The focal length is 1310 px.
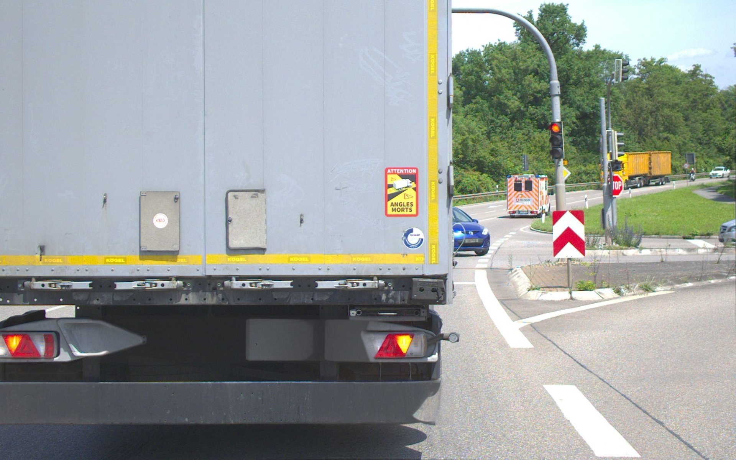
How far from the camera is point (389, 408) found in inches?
266

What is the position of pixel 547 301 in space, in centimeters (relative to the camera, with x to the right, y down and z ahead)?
(285, 118, 2051)

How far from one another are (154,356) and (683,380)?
234 inches

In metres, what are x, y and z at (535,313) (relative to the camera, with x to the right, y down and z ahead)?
(2.36, 1.22, 18.25)

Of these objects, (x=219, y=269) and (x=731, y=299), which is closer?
(x=219, y=269)

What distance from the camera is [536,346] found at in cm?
1415

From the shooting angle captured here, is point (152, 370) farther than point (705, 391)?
No

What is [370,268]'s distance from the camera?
665cm

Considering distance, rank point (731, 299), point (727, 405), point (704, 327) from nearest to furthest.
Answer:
point (727, 405)
point (704, 327)
point (731, 299)

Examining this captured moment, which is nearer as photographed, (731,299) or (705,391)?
(705,391)

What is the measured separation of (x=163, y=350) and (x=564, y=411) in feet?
12.3

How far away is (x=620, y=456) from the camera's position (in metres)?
7.93

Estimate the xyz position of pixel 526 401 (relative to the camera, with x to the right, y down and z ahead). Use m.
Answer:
(1.23, 1.34, 10.07)

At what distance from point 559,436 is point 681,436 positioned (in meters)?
0.80

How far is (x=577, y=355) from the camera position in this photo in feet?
43.8

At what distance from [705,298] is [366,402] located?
14381 mm

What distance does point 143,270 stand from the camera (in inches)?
264

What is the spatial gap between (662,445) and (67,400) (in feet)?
12.1

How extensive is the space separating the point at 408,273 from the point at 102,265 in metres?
1.56

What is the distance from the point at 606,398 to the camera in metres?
10.3

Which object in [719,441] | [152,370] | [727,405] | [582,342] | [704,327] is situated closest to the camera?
[152,370]

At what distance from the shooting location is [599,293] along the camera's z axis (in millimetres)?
20389

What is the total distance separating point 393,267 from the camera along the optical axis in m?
6.67
